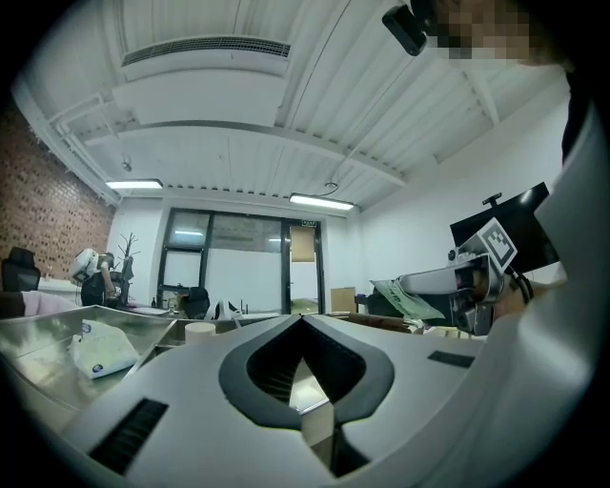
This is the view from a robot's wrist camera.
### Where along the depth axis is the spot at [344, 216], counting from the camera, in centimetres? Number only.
391.8

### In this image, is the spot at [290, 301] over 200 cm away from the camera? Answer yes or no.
yes

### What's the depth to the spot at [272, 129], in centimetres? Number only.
146.0

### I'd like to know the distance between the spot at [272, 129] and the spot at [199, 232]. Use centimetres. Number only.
250.9

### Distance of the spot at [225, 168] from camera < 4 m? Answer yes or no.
yes

